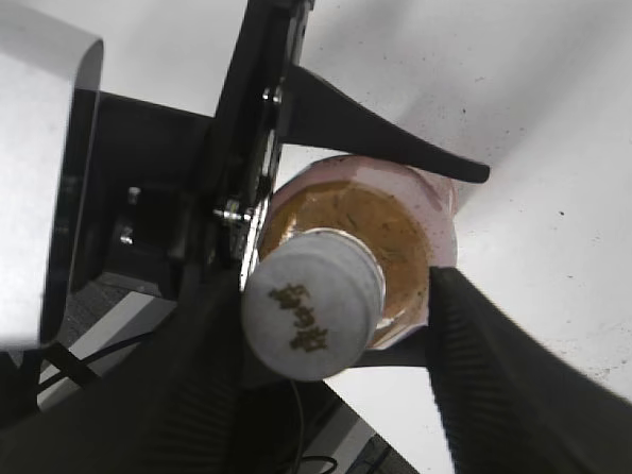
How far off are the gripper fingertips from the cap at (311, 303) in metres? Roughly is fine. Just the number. 0.01
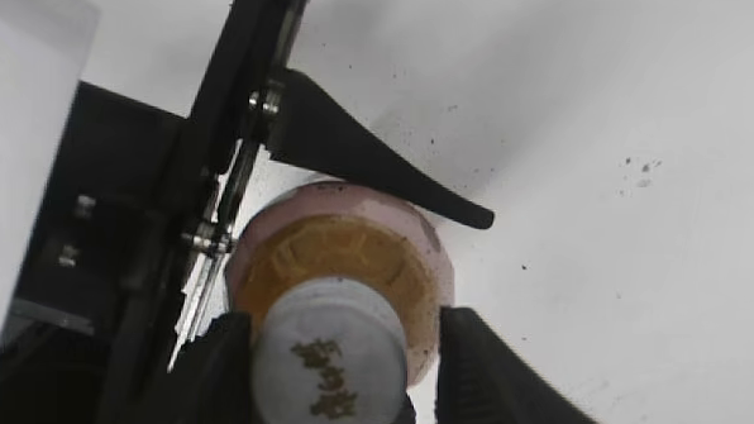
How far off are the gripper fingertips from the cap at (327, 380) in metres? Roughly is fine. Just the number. 0.01
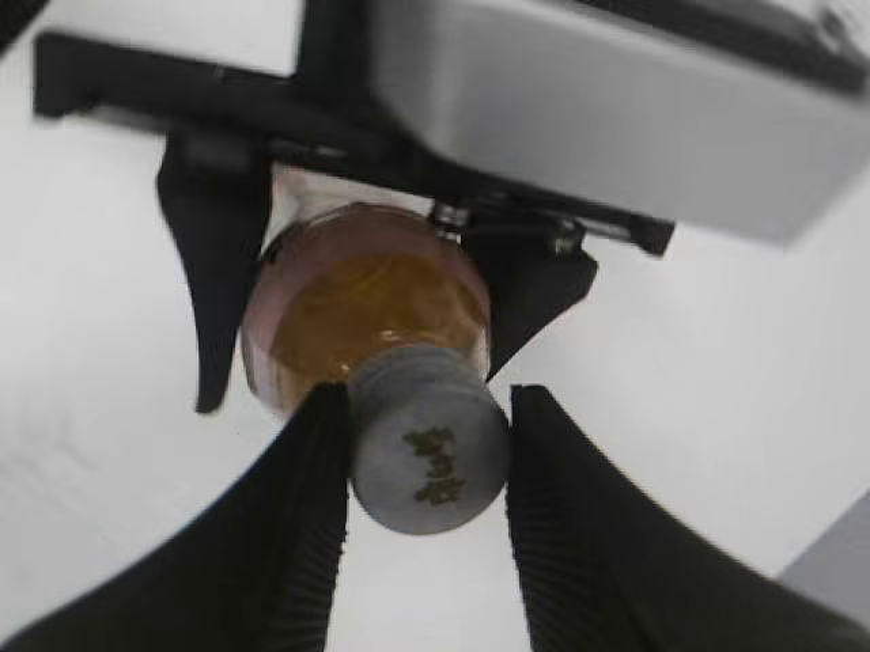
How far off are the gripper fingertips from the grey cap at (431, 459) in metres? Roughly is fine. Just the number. 0.01
